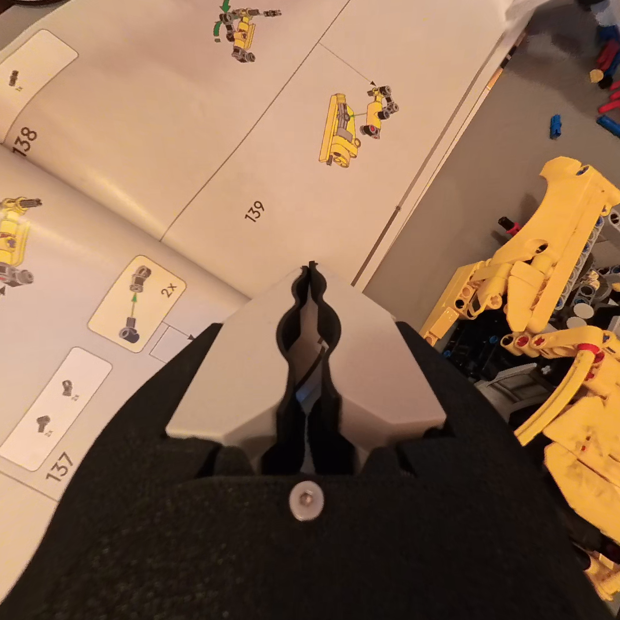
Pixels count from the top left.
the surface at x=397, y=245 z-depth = 167mm
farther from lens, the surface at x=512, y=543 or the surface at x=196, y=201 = the surface at x=196, y=201
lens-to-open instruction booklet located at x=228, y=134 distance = 147mm
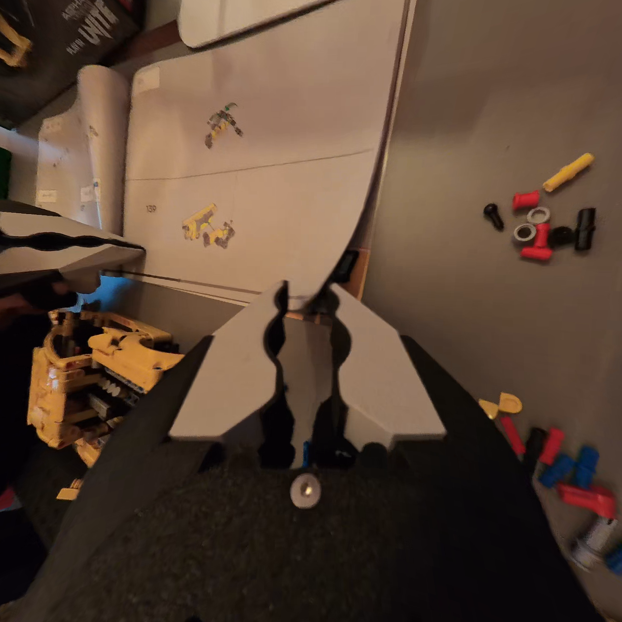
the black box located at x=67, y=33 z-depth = 267mm
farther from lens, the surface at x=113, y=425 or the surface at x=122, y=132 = the surface at x=122, y=132
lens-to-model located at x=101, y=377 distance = 225mm
